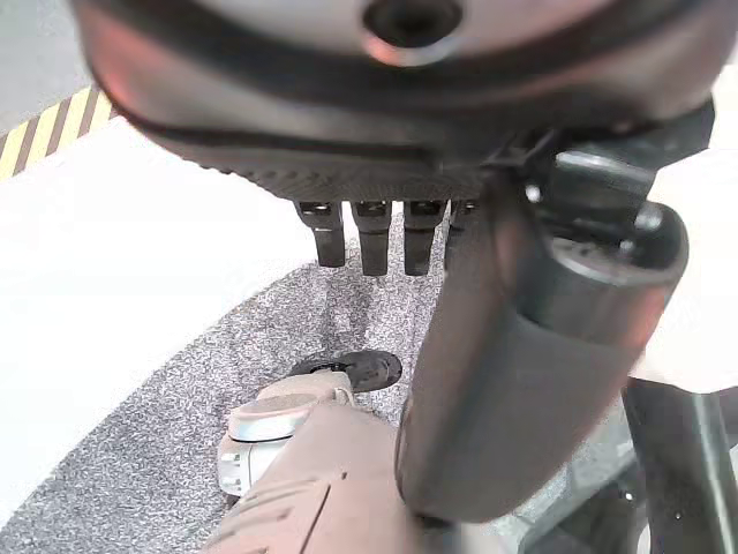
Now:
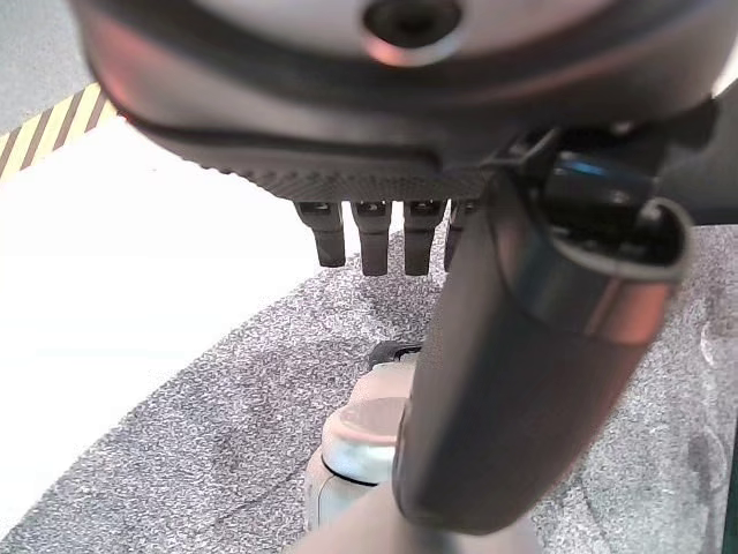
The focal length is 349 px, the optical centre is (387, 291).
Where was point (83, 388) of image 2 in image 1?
[8, 442]
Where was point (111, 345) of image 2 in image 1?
[30, 398]
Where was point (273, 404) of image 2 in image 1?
[202, 431]
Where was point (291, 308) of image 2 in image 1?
[211, 343]
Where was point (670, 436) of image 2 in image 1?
hidden
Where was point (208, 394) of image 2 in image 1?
[136, 431]
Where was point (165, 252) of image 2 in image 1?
[76, 302]
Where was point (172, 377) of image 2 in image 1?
[98, 421]
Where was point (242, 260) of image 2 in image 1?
[158, 303]
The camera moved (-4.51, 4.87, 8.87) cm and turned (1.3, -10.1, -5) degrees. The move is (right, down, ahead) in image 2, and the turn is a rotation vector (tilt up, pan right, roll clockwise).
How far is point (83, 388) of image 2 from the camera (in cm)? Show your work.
Match in image 1: (8, 442)
Lens distortion: too large to triangulate
Estimated depth ~ 47.5 cm
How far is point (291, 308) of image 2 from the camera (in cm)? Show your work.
Match in image 1: (211, 343)
Lens distortion: small
Corrected for the turn = (211, 343) rotated by (-1.3, 10.1, 5) degrees = (278, 335)
Shift in y = 335 - 308 = 27 px
Pixels from centre = 335 - 291 = 44 px
Depth = (focal length * move down - pixels from centre * move ahead) / shift = (349 * 4.87 - 44 * 8.87) / 27 = (1699.63 - 390.28) / 27 = 1309.35 / 27 = 48.5 cm
